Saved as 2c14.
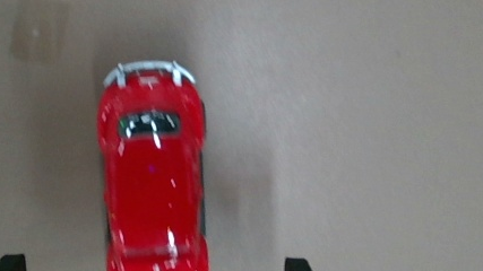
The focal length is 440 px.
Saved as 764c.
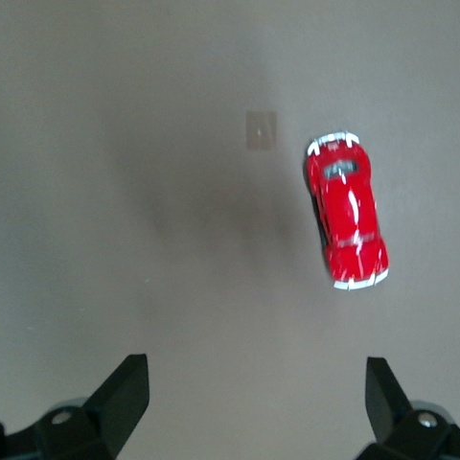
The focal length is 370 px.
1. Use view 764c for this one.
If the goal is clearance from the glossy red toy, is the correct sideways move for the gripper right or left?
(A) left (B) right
(A)
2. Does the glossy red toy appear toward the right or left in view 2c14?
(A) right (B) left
(B)
